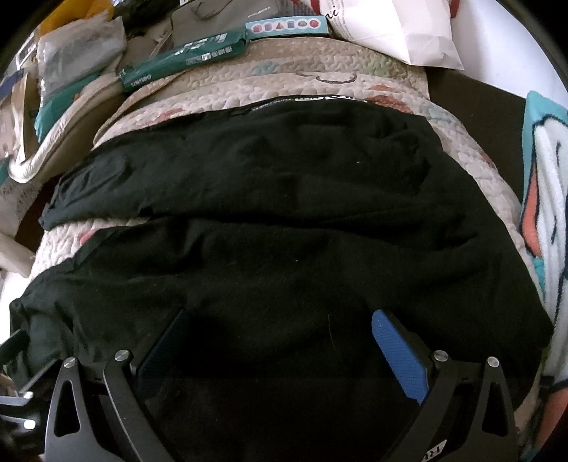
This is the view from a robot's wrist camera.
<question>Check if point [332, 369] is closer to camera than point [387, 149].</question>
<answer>Yes.</answer>
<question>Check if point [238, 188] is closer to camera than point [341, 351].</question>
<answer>No.</answer>
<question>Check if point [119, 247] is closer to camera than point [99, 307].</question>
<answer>No.</answer>
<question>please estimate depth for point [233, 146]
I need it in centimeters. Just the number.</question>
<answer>16.6</answer>
